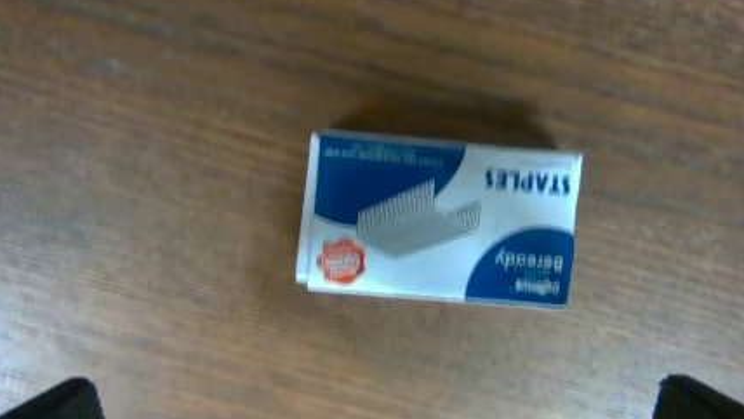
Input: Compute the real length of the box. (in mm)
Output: About 52 mm
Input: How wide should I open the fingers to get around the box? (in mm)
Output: About 30 mm
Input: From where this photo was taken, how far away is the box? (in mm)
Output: About 107 mm
